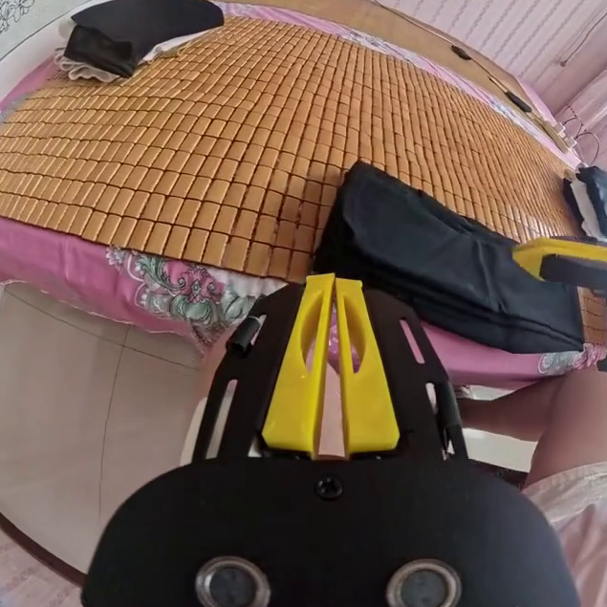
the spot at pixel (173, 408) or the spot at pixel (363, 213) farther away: the spot at pixel (173, 408)
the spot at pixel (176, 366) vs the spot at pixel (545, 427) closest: the spot at pixel (545, 427)
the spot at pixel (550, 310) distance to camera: 0.391 m
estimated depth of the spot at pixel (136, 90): 0.374 m
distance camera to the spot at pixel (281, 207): 0.357 m
